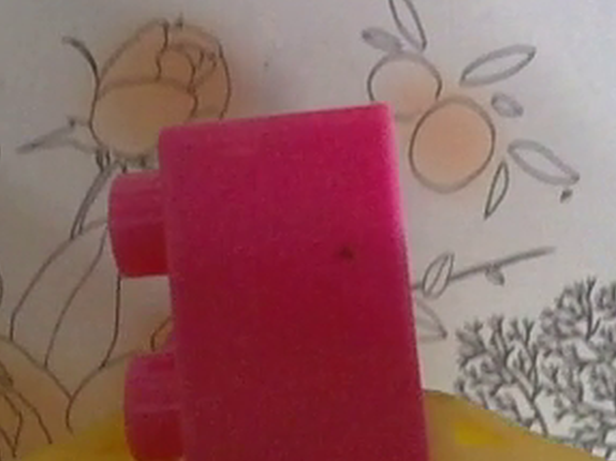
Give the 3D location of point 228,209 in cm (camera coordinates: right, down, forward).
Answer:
(-0.6, -0.2, 6.7)

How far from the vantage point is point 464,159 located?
0.370ft

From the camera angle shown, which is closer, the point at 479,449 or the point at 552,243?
the point at 479,449

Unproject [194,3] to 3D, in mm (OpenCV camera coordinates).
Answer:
(-15, -29, 105)

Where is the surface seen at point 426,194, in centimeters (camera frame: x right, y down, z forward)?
(1.6, -0.5, 11.2)

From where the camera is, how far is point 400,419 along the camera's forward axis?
6.8 cm

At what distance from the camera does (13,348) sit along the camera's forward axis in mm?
104

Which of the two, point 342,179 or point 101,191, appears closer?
point 342,179

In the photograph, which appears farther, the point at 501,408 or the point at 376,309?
the point at 501,408

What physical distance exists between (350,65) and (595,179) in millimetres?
38

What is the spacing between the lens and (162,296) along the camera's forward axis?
107 mm

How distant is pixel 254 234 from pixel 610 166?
0.068m

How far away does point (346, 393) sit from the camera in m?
0.068

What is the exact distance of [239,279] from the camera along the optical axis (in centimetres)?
6.7

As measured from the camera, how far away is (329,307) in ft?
0.220

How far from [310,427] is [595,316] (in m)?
0.063

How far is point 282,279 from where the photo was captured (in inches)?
2.63

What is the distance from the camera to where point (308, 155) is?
0.217ft

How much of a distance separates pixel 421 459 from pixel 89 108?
0.200ft

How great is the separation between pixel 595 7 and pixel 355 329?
71mm
